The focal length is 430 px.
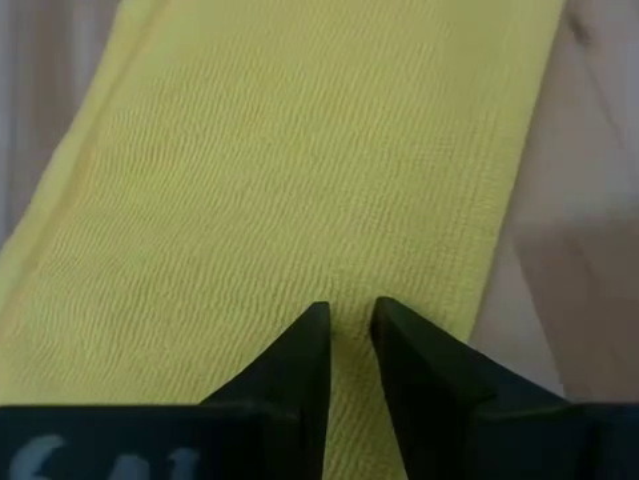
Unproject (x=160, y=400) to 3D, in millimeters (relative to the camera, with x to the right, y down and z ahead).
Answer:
(-42, 42, 112)

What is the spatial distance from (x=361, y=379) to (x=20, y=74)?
15.7 centimetres

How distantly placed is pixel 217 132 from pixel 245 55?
0.03 meters

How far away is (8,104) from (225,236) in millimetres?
104

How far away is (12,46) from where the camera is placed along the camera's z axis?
15.6cm

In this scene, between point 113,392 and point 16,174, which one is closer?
point 113,392

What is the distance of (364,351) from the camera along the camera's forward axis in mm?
105

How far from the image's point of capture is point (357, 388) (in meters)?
0.10

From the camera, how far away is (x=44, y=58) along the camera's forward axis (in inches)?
5.90

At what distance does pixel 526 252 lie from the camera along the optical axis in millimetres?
94

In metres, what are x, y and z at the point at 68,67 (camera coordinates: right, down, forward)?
(-0.086, -0.059, 0.146)

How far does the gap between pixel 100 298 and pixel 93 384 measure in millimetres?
24

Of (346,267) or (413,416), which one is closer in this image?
(413,416)

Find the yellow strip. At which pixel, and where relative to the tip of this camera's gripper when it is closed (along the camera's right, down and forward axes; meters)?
(341, 267), offset (-0.003, -0.013, -0.002)

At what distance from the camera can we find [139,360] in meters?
0.12

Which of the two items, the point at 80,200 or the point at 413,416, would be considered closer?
the point at 413,416

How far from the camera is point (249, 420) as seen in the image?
3.4cm

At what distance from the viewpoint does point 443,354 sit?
7.4 centimetres
